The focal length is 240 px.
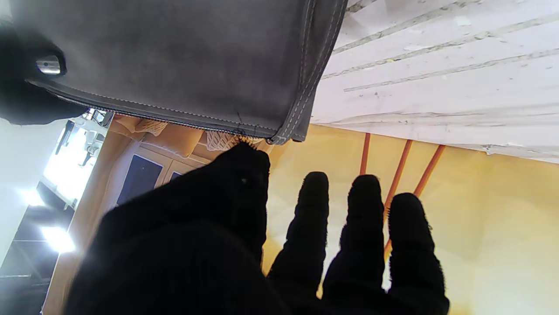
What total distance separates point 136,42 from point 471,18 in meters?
0.271

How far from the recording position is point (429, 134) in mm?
465

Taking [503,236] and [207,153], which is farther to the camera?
[207,153]

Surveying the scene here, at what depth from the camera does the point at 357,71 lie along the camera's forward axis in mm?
343

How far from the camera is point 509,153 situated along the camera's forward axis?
1.393 ft

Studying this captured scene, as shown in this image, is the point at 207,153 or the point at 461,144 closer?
the point at 461,144

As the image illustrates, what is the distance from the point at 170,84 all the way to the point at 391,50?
247 mm

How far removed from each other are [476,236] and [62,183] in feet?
16.967

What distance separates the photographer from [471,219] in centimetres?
41.7

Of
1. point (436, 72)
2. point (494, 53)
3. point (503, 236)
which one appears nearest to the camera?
point (494, 53)

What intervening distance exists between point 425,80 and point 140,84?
1.075 feet

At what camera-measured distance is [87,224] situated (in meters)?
1.024

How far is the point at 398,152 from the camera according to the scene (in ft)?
1.729

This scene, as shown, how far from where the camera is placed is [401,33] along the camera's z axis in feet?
0.816

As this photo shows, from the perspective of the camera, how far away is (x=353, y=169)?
1.824 ft

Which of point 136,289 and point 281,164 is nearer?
point 136,289

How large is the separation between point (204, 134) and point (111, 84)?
686 mm

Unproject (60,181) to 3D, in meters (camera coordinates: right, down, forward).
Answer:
(-3.550, 0.357, 3.831)

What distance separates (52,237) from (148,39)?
17.057ft

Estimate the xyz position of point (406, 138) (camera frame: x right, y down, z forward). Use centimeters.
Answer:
(28.2, -4.7, 52.2)

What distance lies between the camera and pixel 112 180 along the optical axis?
3.414ft

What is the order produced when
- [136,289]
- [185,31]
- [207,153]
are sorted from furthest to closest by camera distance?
1. [207,153]
2. [185,31]
3. [136,289]

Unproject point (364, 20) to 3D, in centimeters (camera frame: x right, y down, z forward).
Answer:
(9.1, -14.6, 24.9)
